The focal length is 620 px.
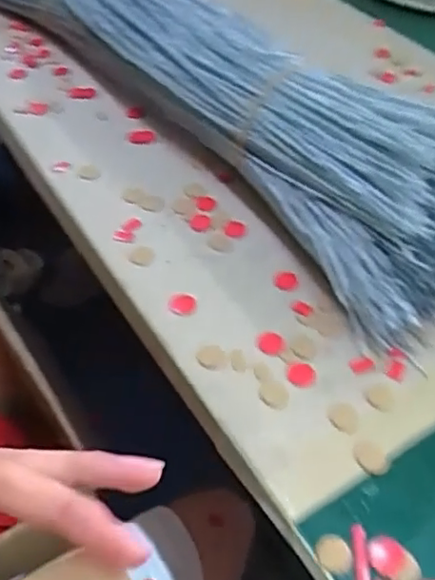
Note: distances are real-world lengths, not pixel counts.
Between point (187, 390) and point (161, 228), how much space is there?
0.362 feet

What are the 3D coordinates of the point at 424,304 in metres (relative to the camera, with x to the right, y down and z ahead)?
(0.104, 0.007, 0.308)

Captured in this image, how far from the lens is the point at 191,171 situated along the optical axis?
0.41m

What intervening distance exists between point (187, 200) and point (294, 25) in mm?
333

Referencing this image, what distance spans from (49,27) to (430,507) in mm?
476

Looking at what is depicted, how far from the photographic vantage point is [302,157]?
1.118ft

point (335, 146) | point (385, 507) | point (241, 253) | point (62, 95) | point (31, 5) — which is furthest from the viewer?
point (31, 5)

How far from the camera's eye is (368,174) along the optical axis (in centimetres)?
31.5

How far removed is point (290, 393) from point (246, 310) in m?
0.06

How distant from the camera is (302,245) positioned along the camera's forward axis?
0.35m

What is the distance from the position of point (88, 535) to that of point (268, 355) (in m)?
0.15

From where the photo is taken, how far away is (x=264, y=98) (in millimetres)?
353

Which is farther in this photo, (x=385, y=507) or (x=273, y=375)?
(x=273, y=375)

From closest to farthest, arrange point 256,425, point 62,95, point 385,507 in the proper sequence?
point 385,507 < point 256,425 < point 62,95

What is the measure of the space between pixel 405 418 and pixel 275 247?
0.13 m

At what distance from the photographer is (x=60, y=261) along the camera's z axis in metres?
1.27

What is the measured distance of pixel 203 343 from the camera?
0.32m

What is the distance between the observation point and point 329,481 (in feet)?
0.88

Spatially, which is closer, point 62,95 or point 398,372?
point 398,372

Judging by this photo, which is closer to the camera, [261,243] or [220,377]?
[220,377]

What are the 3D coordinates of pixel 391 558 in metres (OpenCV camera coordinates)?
(0.070, 0.108, 0.245)

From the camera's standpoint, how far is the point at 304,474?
27.2 cm

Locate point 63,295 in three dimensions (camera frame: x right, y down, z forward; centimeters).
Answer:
(-33.0, 1.1, 133.0)
